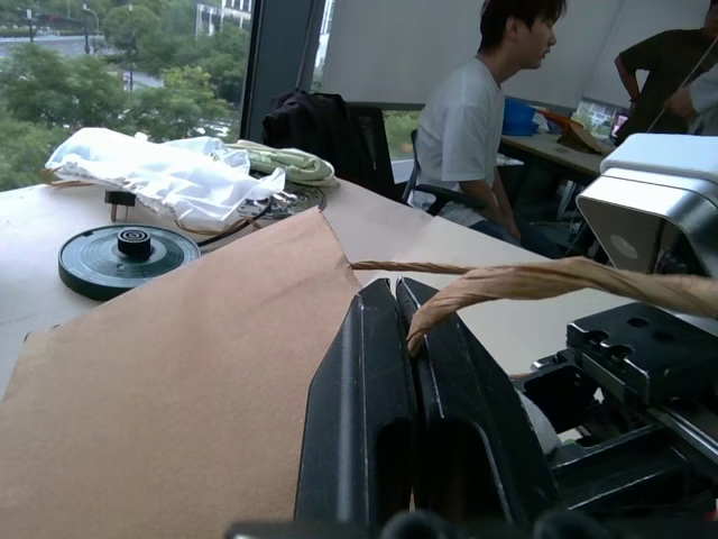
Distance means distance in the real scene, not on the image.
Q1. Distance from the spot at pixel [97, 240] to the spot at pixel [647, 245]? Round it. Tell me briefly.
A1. Estimated: 0.45 m.

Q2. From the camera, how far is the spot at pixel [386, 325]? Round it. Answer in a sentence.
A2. It's about 0.07 m away.

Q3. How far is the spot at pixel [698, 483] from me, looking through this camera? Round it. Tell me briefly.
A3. Roughly 0.10 m from the viewpoint.

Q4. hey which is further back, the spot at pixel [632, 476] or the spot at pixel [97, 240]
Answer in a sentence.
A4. I'd go with the spot at pixel [97, 240].

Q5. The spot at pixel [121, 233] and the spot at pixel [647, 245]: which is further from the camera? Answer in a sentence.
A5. The spot at pixel [121, 233] is the more distant one.

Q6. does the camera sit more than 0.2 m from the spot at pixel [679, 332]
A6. No.

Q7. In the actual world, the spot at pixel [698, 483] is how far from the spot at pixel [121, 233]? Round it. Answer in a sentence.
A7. It comes to 0.45 m.

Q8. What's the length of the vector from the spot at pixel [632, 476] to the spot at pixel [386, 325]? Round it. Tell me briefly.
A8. Best guess: 0.08 m.

